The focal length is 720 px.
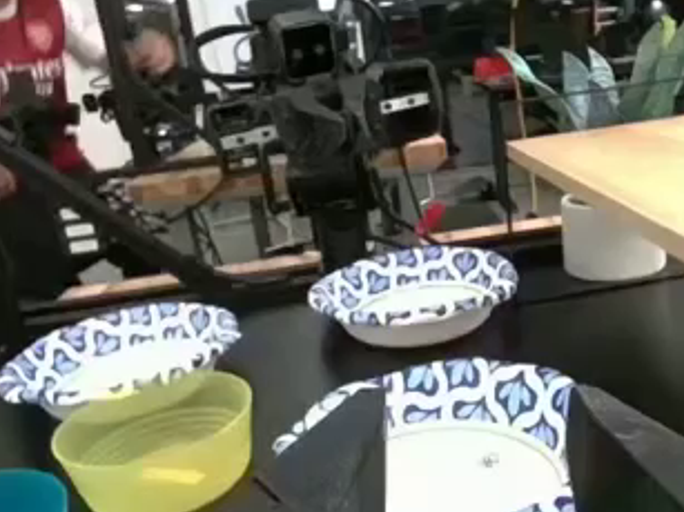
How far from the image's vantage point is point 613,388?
1.555 feet

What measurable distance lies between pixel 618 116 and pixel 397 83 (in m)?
0.212

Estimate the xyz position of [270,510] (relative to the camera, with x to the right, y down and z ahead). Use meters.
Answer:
(-0.007, 0.024, 0.069)

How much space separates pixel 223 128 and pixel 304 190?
169mm

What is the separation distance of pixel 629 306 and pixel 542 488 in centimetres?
29.4

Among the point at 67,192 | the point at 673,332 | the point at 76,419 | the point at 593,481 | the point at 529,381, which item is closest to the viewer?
the point at 593,481

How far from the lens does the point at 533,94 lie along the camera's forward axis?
0.693 meters

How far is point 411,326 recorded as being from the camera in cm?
58.8

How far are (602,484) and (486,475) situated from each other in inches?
12.67

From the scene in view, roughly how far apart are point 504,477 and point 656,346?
0.210 metres

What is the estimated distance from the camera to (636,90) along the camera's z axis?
2.124 ft

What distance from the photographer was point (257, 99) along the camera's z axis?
57.5cm

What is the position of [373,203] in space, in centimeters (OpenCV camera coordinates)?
(3.4, -5.2, 74.6)

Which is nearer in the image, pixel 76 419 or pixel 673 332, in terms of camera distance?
pixel 76 419

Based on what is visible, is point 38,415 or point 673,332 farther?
point 38,415

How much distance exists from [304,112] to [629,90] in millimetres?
307

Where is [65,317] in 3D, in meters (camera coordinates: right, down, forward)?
(-0.293, 0.067, 0.812)

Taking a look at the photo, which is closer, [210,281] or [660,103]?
[660,103]

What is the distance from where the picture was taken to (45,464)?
1.694 ft

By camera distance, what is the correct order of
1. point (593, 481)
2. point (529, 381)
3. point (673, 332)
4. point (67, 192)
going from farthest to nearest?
point (67, 192) → point (673, 332) → point (529, 381) → point (593, 481)

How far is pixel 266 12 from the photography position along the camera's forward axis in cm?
61.5

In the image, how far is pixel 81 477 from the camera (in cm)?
41.9

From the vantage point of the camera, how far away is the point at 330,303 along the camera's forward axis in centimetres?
65.2
